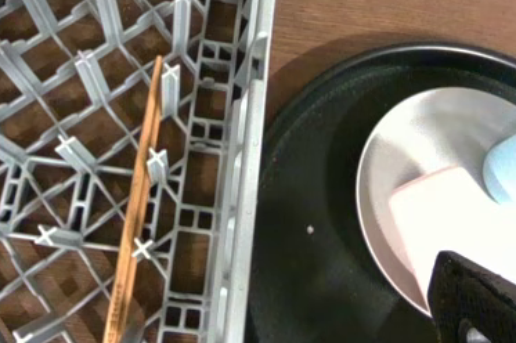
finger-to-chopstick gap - 22cm
